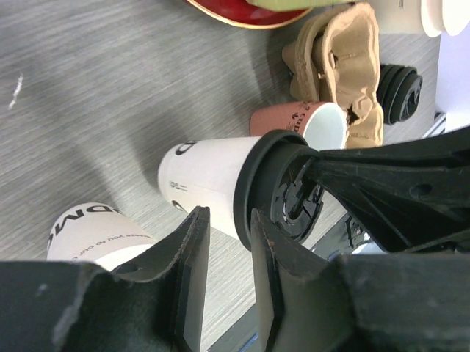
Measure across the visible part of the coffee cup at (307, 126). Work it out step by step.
Actual span ≈ 10.1 cm
Opposite edges: (250, 126), (346, 126)
Apparent span = 346 − 250 = 96 px
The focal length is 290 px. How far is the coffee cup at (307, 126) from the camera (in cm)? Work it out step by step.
Distance = focal length × actual span ÷ apparent span = 290 × 10.1 ÷ 96 = 30.5 cm
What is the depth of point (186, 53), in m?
0.260
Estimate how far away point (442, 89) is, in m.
0.653
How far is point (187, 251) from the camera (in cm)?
8.6
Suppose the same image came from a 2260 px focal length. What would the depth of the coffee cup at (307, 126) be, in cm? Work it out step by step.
Distance = focal length × actual span ÷ apparent span = 2260 × 10.1 ÷ 96 = 237.8 cm
